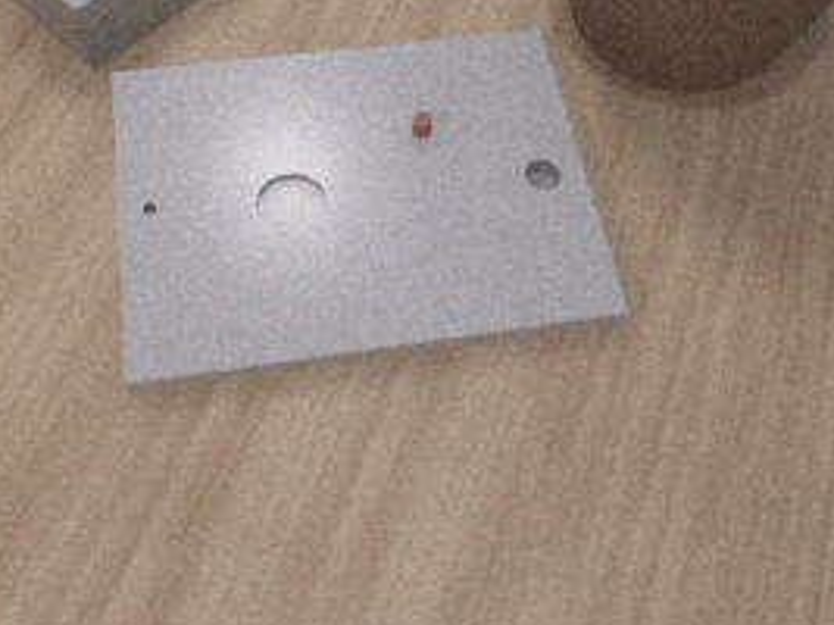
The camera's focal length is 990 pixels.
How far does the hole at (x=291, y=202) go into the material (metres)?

0.004 m

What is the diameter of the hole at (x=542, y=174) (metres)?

0.014 m

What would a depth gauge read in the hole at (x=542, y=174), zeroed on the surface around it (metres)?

0.009 m

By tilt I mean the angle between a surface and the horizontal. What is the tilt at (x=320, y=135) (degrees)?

0 degrees

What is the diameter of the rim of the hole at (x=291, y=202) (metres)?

0.027 m

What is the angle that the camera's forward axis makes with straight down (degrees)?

25 degrees

